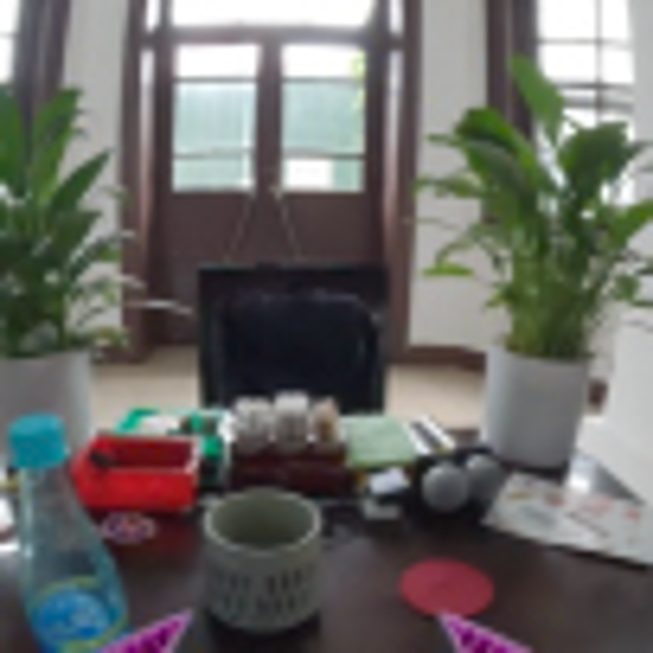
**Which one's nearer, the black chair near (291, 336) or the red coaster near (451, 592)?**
the red coaster

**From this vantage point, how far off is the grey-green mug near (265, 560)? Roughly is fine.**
approx. 0.4 m

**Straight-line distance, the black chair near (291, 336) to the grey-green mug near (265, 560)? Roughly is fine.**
approx. 0.8 m

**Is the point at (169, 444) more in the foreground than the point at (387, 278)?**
yes

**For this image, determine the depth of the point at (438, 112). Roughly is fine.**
approx. 3.3 m

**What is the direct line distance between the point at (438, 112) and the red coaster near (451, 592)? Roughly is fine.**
approx. 3.3 m

